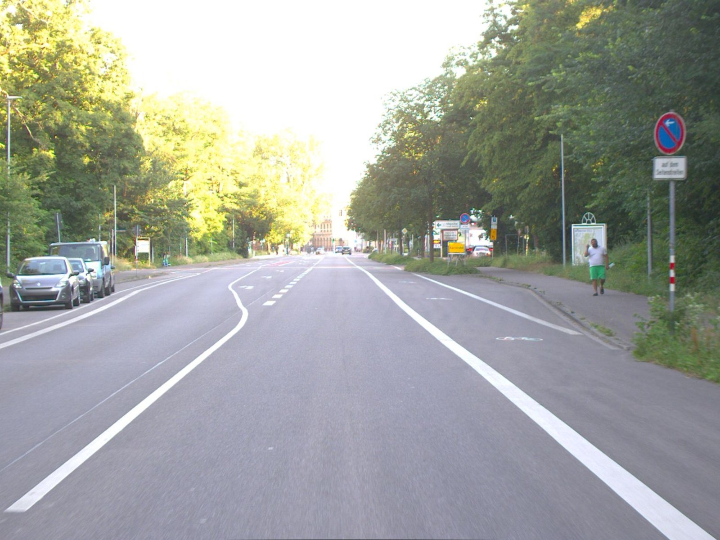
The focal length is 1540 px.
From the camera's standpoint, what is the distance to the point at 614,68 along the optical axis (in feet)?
122

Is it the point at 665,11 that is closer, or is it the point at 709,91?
the point at 709,91

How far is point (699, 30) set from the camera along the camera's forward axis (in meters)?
35.1

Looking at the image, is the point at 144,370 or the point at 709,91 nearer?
the point at 144,370

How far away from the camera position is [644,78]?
3716 cm

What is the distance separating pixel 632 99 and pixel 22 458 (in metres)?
32.1

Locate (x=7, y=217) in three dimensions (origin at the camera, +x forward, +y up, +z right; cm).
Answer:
(6753, 231, -1547)

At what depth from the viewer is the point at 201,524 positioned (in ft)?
28.3

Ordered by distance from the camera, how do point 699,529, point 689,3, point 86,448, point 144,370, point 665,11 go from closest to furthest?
point 699,529
point 86,448
point 144,370
point 689,3
point 665,11

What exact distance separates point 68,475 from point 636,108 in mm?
27671

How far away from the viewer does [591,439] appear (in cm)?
1267

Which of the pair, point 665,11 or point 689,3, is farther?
point 665,11

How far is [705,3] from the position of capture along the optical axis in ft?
109

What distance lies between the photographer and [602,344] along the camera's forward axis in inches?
1022

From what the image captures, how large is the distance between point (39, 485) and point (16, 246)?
63.9m

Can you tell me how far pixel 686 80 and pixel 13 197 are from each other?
4285 centimetres

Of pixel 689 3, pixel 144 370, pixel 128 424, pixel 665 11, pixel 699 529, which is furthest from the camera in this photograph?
pixel 665 11

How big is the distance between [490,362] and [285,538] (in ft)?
43.1

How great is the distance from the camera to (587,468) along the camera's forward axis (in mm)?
11045

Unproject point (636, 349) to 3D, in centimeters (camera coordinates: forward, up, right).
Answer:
(2421, -124, 434)

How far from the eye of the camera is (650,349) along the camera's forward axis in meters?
22.5

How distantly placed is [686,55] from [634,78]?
3089mm

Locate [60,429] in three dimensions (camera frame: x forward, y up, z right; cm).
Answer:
(1326, -136, -258)
